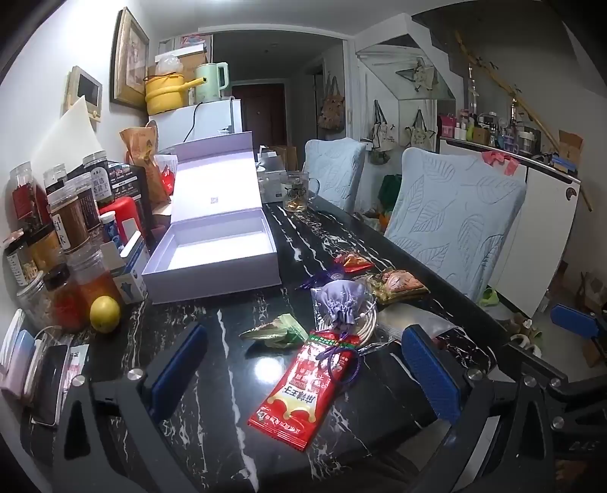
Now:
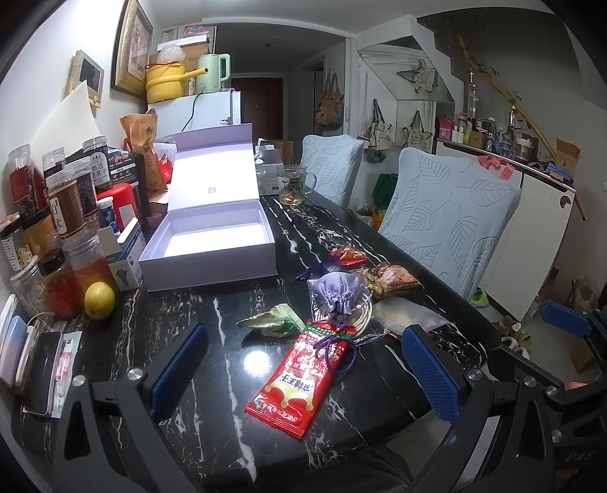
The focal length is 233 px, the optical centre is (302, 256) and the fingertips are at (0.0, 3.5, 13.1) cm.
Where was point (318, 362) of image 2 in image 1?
[321, 373]
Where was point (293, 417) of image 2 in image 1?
[295, 429]
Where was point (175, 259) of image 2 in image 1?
[179, 272]
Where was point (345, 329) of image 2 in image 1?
[348, 339]
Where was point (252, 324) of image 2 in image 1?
[255, 336]
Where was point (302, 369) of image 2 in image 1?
[305, 381]
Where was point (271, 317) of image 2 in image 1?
[274, 329]
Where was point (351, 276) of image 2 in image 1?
[355, 284]
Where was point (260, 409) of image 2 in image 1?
[262, 420]
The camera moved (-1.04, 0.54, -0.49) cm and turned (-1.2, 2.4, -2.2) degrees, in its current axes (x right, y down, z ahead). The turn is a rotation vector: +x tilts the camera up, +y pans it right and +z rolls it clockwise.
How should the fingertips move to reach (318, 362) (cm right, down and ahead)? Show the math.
Match in image 1: (321, 373)
Lens distortion: small
Without the rotation = (321, 373) rotated by (1.2, -2.4, 2.2) degrees = (307, 367)
Parallax in x = 307 − 318 = -11 px
Pixels from centre = 307 − 302 = 5 px
Depth = (focal length × move right − pixels from centre × move ahead) / parallax = (233 × (-1.04) − 5 × (-0.49)) / (-11) = (-242.32 − (-2.45)) / (-11) = -239.87 / (-11) = 21.8 cm
Right of the camera ≈ 1.6 cm
Down from the camera ≈ 10.7 cm
From the fingertips = (right, down, depth) − fingertips = (1.6, 10.7, 21.8) − (0.0, 3.5, 13.1) = (1.6, 7.2, 8.7) cm
Between the fingers? no
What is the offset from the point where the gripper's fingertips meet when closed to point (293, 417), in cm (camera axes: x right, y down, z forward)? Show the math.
Match in image 1: (295, 429)
Lens distortion: significant, but it mostly cancels in the depth
Without the rotation = (295, 429) rotated by (1.2, -2.4, 2.2) degrees = (279, 421)
Parallax in x = 279 − 293 = -14 px
Pixels from centre = 279 − 302 = -23 px
Depth = (focal length × move right − pixels from centre × move ahead) / parallax = (233 × (-1.04) − (-23) × (-0.49)) / (-14) = (-242.32 − 11.27) / (-14) = -253.59 / (-14) = 18.1 cm
Right of the camera ≈ -0.8 cm
Down from the camera ≈ 15.2 cm
From the fingertips = (right, down, depth) − fingertips = (-0.8, 15.2, 18.1) − (0.0, 3.5, 13.1) = (-0.8, 11.7, 5.0) cm
Between the fingers? no
